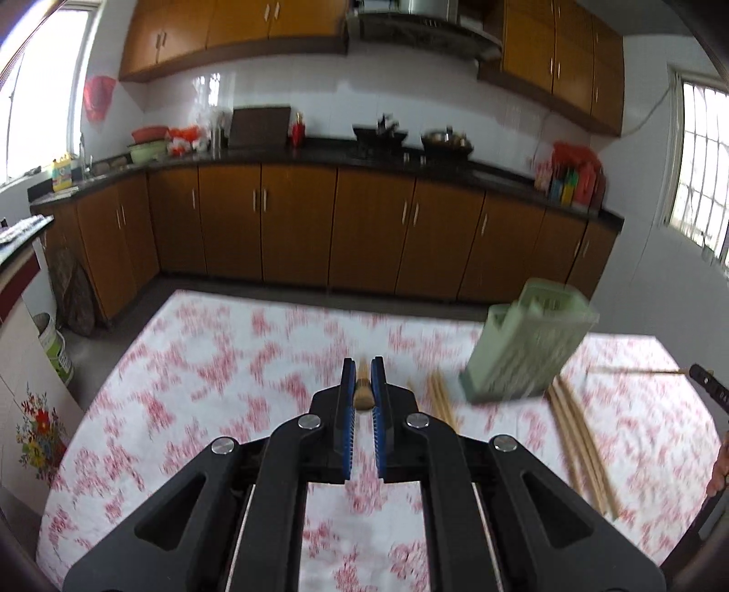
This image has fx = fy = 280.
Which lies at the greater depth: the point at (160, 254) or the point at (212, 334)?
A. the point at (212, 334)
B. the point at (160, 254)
B

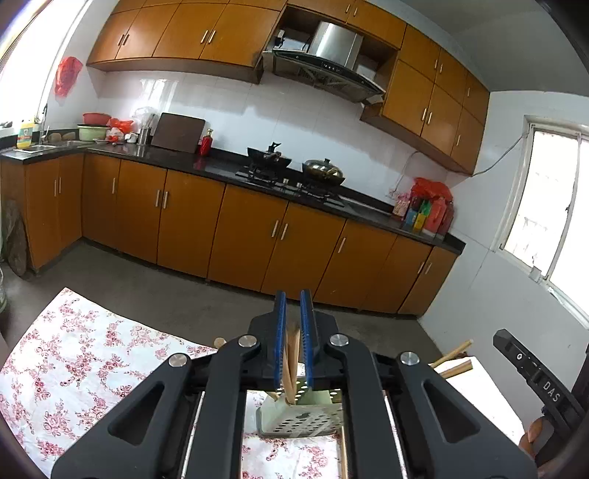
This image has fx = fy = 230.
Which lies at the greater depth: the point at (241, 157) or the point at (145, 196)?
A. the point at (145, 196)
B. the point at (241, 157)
B

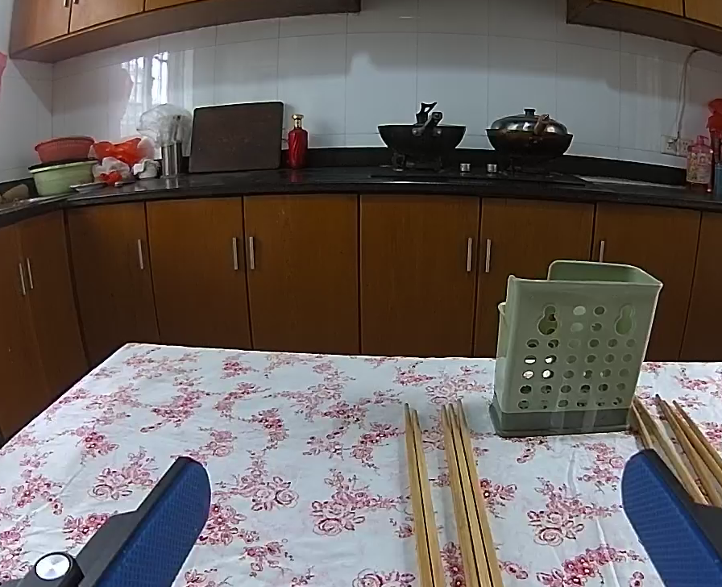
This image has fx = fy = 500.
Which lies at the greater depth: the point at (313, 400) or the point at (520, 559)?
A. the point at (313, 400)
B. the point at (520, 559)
A

